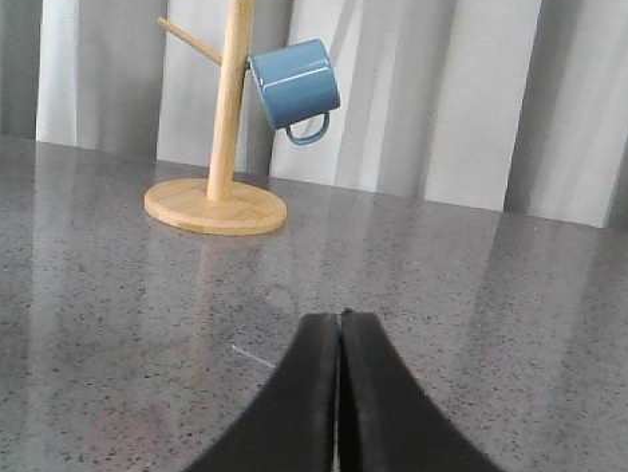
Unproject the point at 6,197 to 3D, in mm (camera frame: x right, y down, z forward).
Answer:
(-259, -33, 568)

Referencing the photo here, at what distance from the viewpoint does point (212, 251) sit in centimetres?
53.2

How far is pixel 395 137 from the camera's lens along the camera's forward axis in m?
0.76

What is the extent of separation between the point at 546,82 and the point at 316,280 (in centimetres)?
40.0

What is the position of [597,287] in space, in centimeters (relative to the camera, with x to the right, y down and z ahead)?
(25.7, 4.7, 59.5)

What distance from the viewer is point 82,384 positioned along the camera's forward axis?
1.122 ft

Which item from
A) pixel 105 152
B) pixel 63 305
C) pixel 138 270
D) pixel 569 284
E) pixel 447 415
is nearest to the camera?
pixel 447 415

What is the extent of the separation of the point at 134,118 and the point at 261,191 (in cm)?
20.9

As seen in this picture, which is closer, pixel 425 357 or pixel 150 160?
pixel 425 357

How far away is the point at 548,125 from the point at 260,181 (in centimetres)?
33.7

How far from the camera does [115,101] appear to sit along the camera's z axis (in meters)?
0.78

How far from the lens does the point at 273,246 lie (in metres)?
0.56

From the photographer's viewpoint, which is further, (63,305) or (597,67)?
(597,67)

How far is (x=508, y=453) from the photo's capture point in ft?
1.12

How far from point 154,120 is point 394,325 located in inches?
17.29

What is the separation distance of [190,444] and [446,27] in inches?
22.06

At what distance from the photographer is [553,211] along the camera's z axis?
30.51 inches

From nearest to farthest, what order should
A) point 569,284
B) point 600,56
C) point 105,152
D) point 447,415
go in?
point 447,415
point 569,284
point 600,56
point 105,152

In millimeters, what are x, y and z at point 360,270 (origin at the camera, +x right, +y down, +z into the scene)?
(39, 28, 545)

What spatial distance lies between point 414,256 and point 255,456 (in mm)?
527

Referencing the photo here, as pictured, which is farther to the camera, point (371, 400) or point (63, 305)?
point (63, 305)

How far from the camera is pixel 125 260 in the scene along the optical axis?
1.605 ft

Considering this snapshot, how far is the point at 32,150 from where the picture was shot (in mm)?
706
